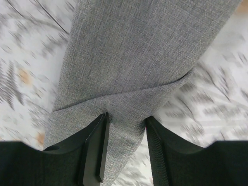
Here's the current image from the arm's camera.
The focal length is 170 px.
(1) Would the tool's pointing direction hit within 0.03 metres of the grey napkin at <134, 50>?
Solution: No.
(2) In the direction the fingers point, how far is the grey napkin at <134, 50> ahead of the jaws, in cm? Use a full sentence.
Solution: The along-axis distance from the fingertips to the grey napkin at <134, 50> works out to 2.2 centimetres.
